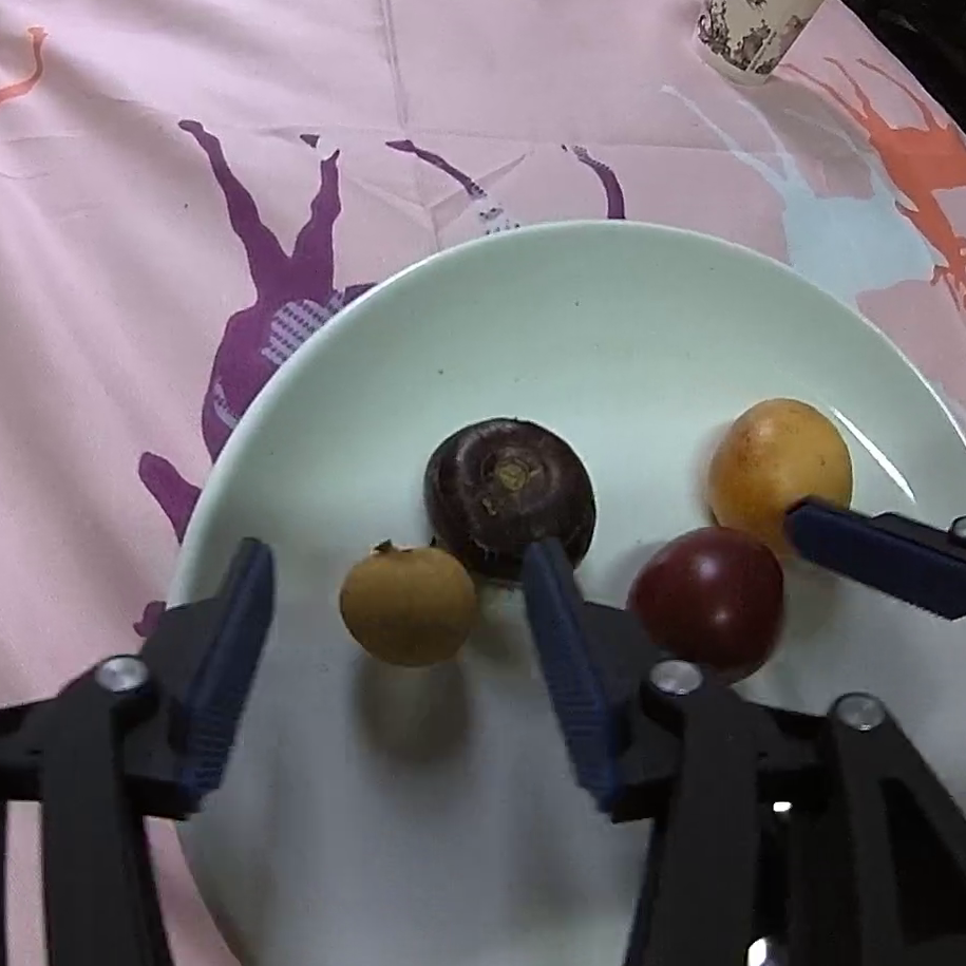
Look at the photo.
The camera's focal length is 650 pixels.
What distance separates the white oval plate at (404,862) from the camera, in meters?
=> Depth: 0.12 m.
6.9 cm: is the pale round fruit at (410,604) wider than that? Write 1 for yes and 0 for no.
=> 0
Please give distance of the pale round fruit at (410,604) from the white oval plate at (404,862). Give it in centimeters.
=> I get 7 cm.
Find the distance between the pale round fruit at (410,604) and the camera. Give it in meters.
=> Close to 0.13 m.
